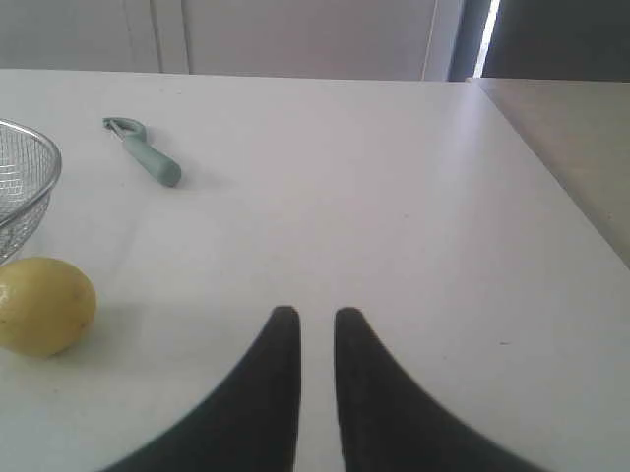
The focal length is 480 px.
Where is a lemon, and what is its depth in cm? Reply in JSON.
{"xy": [44, 306], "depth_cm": 28.2}
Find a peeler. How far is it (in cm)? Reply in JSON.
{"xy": [144, 149], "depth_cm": 47.9}
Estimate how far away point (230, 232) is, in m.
0.40
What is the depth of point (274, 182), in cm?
46.9
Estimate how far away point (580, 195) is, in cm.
49.9
